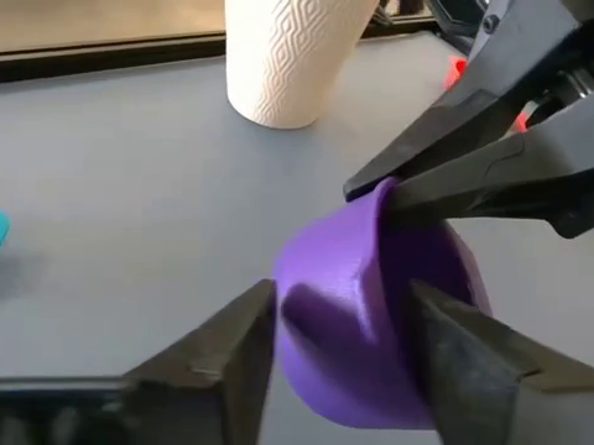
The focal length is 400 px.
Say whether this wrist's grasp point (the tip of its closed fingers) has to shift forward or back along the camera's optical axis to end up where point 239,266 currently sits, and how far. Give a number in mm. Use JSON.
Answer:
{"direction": "forward", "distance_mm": 155}

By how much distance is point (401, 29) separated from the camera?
60.0 cm

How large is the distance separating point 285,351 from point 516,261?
0.29 meters

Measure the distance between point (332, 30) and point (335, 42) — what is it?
0.044ft

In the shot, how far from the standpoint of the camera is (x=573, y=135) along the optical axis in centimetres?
10.1

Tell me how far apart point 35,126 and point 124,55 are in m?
0.12

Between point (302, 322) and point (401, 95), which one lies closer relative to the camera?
point (302, 322)

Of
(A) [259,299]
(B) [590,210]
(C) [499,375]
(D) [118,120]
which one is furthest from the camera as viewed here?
(D) [118,120]

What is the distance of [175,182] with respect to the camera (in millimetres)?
300

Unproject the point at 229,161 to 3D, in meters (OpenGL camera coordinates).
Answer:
(-0.055, 0.050, -0.330)

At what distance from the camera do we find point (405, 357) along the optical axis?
92 millimetres

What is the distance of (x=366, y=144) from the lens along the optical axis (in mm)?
394

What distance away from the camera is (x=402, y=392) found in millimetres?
91

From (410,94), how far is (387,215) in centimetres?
41.3

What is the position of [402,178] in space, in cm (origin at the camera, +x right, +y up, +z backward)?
(3.1, 1.3, -11.8)

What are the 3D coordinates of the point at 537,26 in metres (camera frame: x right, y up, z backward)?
(0.065, 0.053, -0.106)

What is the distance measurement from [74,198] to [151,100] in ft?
0.42

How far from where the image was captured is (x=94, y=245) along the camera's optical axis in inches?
9.77

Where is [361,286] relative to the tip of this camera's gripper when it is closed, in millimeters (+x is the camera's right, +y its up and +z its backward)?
(3, 5, 17)

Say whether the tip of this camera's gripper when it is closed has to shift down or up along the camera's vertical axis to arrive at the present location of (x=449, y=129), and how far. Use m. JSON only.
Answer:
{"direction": "up", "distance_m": 0.047}

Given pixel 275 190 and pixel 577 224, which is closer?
pixel 577 224

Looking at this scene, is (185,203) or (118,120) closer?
(185,203)

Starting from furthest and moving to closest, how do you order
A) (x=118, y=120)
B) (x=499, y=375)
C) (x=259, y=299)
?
1. (x=118, y=120)
2. (x=259, y=299)
3. (x=499, y=375)

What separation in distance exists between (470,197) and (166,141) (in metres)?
0.27

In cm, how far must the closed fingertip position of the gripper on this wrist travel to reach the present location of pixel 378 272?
1.9

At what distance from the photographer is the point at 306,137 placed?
0.38 m

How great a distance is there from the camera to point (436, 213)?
11.4 centimetres
